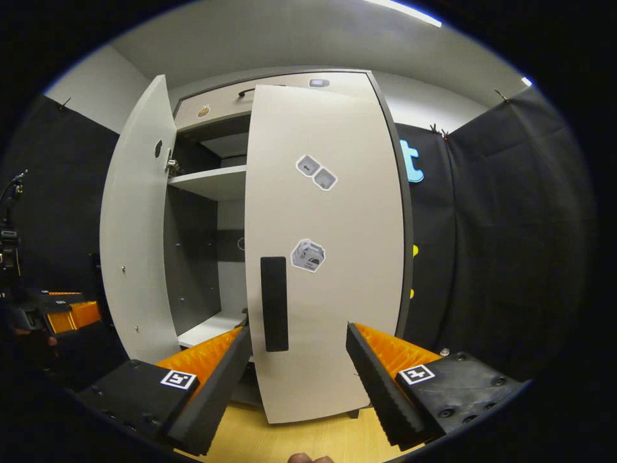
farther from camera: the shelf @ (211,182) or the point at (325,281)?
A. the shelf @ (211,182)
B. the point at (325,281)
A. the shelf @ (211,182)

